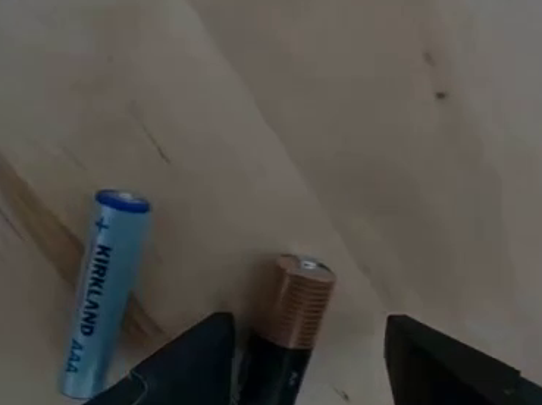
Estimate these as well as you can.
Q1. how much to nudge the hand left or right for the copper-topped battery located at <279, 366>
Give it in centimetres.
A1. left: 0.7

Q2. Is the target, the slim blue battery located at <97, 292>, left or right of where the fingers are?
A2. left

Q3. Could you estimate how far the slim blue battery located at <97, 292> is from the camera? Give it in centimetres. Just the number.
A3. 9.0

